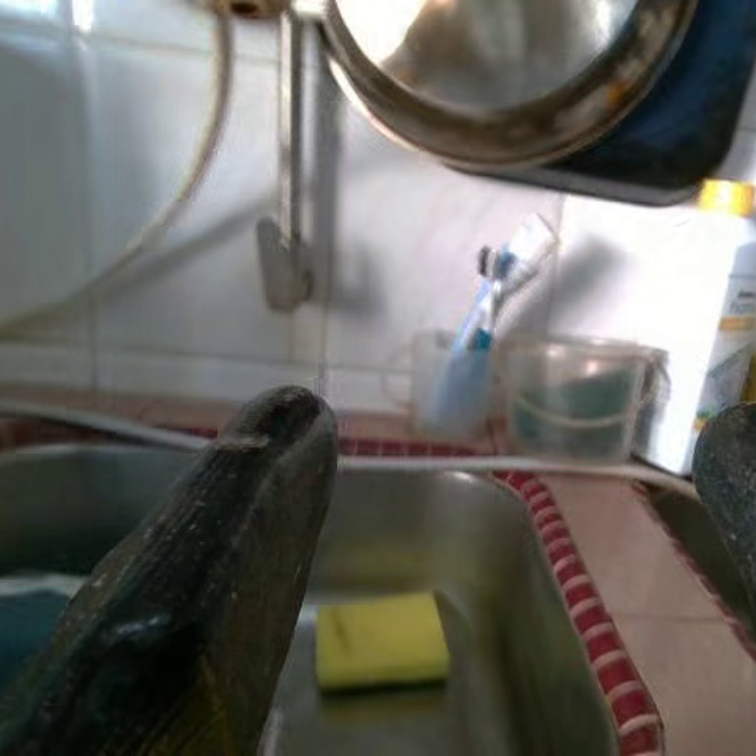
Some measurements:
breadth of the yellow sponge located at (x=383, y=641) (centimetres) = 6.4
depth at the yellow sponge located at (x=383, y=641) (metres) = 0.470
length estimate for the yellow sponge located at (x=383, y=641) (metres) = 0.093
